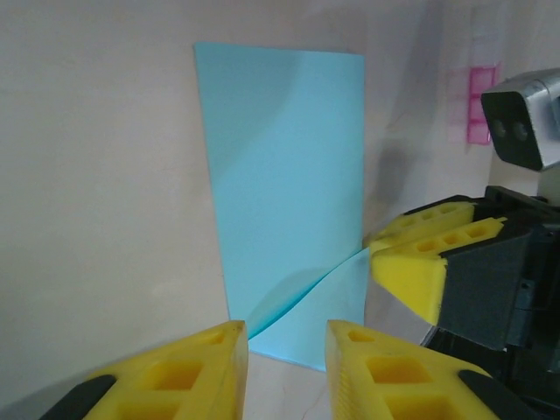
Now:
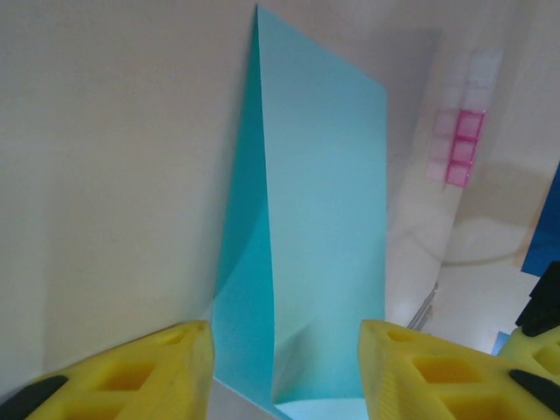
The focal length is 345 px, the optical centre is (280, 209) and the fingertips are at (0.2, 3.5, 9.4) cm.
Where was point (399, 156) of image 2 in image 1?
[413, 125]
